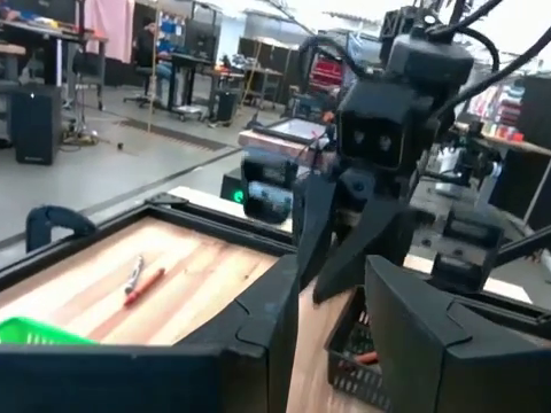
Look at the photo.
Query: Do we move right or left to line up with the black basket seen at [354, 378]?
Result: right
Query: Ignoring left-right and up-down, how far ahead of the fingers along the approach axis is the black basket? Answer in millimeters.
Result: approx. 197 millimeters
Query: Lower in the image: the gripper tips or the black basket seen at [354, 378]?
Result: the black basket seen at [354, 378]
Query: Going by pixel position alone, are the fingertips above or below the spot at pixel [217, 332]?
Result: above
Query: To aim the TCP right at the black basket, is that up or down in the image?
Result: down
